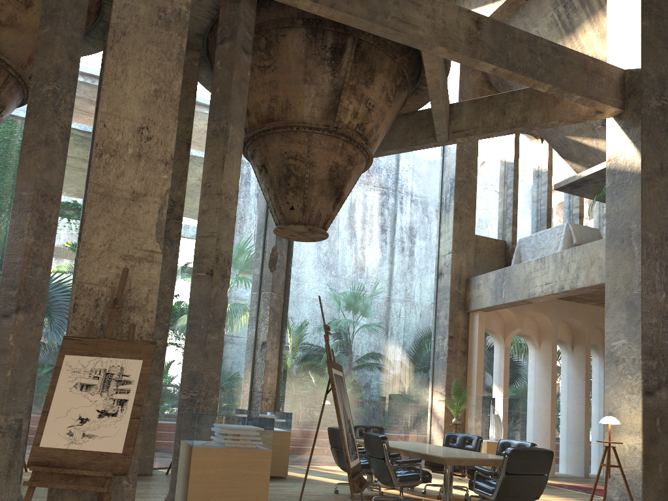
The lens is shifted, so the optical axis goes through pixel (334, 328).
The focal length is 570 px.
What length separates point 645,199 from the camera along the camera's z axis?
7901 millimetres

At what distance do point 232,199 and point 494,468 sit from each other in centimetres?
439

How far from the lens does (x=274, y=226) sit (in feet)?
36.1

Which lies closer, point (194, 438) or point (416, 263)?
point (194, 438)

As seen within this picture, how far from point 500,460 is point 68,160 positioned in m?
44.1

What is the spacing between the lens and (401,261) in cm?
5401

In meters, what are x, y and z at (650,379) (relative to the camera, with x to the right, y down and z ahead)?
(4.19, 0.69, 7.60)

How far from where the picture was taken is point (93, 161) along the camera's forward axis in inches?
182

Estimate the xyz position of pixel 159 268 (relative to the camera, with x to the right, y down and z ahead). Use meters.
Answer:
(-1.44, -0.49, 4.74)

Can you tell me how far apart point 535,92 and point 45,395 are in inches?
1402

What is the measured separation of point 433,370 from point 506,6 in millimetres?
7536

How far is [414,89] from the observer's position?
9.30 metres

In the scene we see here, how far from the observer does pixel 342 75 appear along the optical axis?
7.63 metres

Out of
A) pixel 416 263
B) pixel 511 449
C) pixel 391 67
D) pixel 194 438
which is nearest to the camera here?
pixel 511 449

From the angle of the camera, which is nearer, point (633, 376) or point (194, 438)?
point (633, 376)

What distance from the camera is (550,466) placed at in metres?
5.97

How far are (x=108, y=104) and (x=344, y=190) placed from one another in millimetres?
4174

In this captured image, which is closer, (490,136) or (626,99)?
(626,99)

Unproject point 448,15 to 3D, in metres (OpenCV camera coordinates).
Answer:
(1.45, -3.96, 7.26)

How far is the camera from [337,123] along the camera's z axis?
7829 millimetres

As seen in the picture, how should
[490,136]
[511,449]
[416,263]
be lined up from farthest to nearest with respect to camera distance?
[416,263], [490,136], [511,449]

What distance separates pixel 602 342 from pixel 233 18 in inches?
431

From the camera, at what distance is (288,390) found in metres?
46.9
